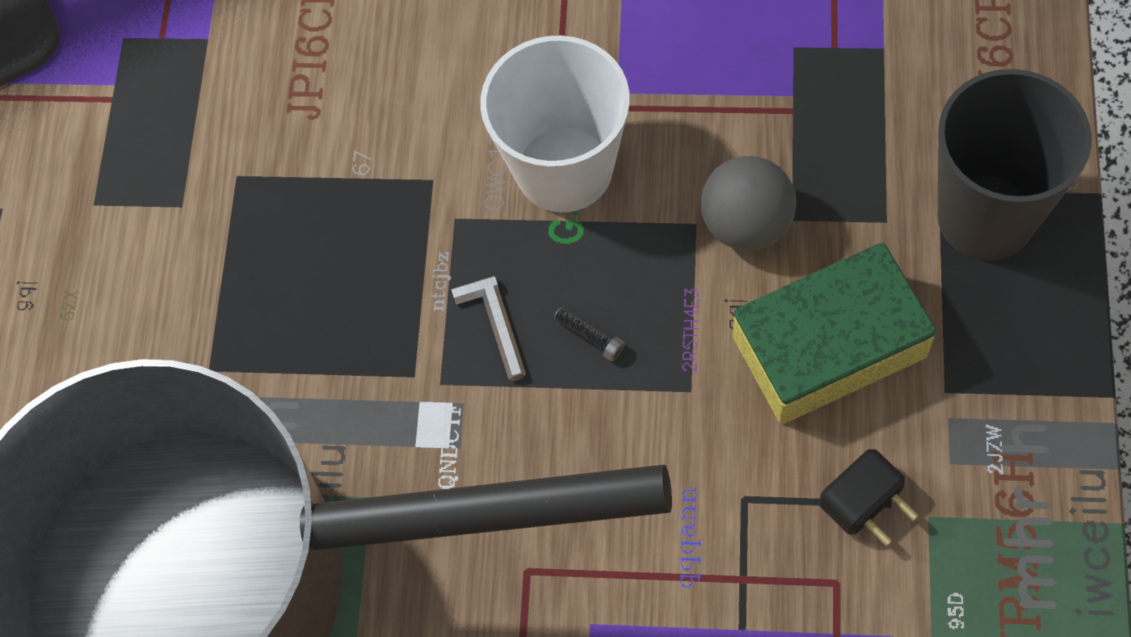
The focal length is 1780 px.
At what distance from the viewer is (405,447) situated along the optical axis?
93.7 centimetres

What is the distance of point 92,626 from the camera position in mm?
906

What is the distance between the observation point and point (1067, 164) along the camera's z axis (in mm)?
905

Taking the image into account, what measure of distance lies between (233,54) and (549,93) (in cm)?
19.9

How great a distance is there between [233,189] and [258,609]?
0.800 ft

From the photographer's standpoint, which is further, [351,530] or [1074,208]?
[1074,208]

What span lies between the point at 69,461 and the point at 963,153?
0.495 metres

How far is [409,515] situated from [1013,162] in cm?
38.4

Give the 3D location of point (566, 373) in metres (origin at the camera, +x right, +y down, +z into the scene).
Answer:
(0.001, 0.029, 0.948)

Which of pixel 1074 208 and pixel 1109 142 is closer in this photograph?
pixel 1074 208

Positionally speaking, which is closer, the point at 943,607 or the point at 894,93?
the point at 943,607

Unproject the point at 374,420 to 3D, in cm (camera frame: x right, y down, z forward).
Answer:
(-10.1, 5.4, 94.4)

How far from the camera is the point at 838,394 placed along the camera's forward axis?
924mm

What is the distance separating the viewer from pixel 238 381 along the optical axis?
0.958 m

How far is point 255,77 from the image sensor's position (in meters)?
1.032

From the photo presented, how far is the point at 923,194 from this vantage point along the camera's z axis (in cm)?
97.6

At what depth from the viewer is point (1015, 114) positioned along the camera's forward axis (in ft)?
3.030
